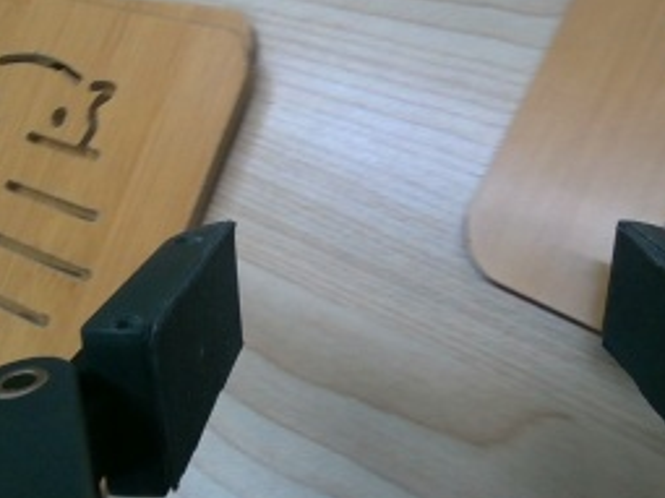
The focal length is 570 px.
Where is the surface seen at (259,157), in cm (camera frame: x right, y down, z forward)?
(-1.9, -2.4, 14.9)

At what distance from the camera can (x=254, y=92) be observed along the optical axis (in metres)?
0.153

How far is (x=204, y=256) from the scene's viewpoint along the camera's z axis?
8.4 centimetres

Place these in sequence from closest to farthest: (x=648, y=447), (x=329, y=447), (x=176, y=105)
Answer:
(x=648, y=447) < (x=329, y=447) < (x=176, y=105)

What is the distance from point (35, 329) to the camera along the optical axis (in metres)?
0.155

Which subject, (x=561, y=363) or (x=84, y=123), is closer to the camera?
(x=561, y=363)

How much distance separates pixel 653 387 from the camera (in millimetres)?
80

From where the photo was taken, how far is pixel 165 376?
2.76 inches

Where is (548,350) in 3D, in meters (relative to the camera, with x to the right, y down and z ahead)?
(0.045, 0.021, 0.115)

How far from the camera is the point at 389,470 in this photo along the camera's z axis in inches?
4.85

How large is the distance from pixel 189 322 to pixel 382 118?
0.263 ft

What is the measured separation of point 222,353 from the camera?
9.0 cm

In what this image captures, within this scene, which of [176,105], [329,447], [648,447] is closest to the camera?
[648,447]

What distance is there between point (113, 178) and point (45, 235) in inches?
0.98

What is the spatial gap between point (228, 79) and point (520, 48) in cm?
7.4

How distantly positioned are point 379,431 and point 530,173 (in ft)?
0.217

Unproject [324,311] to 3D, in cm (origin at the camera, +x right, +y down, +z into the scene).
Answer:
(-0.2, 1.5, 13.5)

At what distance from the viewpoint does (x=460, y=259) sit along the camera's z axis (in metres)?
0.125

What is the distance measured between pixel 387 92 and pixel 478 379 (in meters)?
0.071

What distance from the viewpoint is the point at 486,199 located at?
0.412 ft

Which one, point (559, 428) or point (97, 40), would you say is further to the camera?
point (97, 40)

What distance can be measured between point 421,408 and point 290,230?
5.2 centimetres
